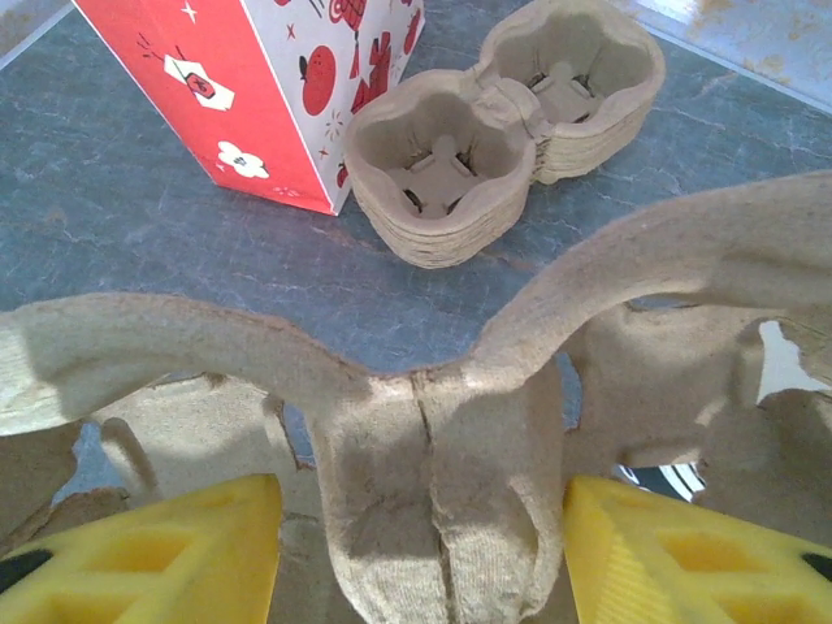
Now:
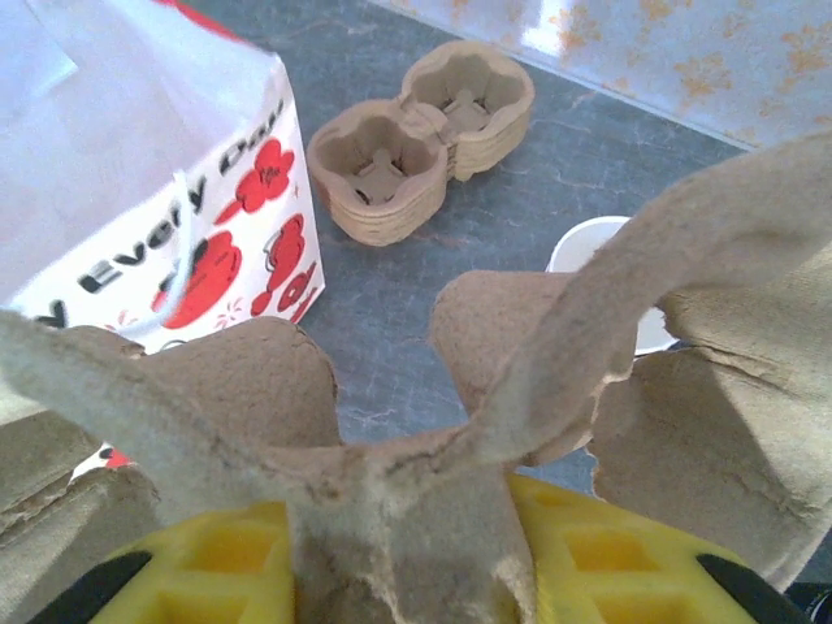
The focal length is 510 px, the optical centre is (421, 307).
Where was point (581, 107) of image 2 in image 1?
[715, 93]
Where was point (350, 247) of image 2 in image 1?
[392, 261]
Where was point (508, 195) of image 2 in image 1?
[606, 208]
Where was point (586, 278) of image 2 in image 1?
moved
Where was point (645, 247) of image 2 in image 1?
moved
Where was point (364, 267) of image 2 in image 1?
[409, 289]
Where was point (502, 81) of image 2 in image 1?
[618, 52]
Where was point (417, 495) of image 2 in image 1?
moved
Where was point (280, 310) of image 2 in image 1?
hidden
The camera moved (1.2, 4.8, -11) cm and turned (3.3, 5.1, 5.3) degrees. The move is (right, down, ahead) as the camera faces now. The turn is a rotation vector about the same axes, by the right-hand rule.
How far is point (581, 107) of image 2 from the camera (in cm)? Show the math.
Same point in image 1: (715, 93)
Lens distortion: small
With the camera's turn undone = (715, 93) rotated by (-3.3, -5.1, -5.3) degrees = (634, 113)
Shift in x = 634 - 581 = 53 px
Pixels from centre = 634 - 421 = 213 px
Depth = (focal length * move right - pixels from centre * move ahead) / shift = (510 * 1.2 - 213 * (-11)) / 53 = (612 - (-2343)) / 53 = 2955 / 53 = 55.8 cm
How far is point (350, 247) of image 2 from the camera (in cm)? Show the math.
Same point in image 1: (392, 261)
Lens distortion: small
With the camera's turn undone = (392, 261) rotated by (-3.3, -5.1, -5.3) degrees = (344, 295)
Shift in y = 295 - 247 = 48 px
Pixels from centre = 295 - 307 = -12 px
Depth = (focal length * move down - pixels from centre * move ahead) / shift = (510 * 4.8 - (-12) * (-11)) / 48 = (2448 - 132) / 48 = 2316 / 48 = 48.2 cm
